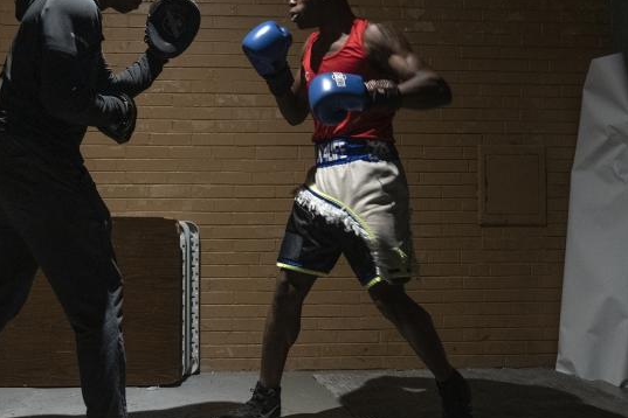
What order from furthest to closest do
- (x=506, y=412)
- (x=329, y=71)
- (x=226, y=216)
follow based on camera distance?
(x=226, y=216) → (x=506, y=412) → (x=329, y=71)

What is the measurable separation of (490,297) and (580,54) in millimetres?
1484

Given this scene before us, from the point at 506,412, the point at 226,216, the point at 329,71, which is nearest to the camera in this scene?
the point at 329,71

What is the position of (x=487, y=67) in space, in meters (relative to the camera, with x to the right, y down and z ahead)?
(0.97, -0.81, 4.18)

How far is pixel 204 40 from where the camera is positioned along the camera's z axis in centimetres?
392

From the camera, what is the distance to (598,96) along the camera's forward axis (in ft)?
13.3

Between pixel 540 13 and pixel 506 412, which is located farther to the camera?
pixel 540 13

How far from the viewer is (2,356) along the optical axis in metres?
3.40

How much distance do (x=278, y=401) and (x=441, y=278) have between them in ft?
5.05

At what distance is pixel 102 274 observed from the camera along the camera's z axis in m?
2.17

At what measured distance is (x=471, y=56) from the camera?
4169mm

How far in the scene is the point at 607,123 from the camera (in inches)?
156

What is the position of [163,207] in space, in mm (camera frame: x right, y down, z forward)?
(-828, -9, 3894)

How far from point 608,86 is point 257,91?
73.1 inches

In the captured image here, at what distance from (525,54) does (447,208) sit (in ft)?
3.26

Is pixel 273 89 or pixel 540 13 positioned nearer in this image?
pixel 273 89

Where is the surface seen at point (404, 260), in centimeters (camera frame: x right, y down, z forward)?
(31, 18, 257)

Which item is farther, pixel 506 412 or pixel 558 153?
pixel 558 153

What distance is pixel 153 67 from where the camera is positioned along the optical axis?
8.03 feet

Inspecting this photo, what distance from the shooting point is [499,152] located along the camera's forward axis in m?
4.17

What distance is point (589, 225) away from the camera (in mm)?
4013

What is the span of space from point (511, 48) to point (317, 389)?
2.20 metres

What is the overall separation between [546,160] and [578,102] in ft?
1.26
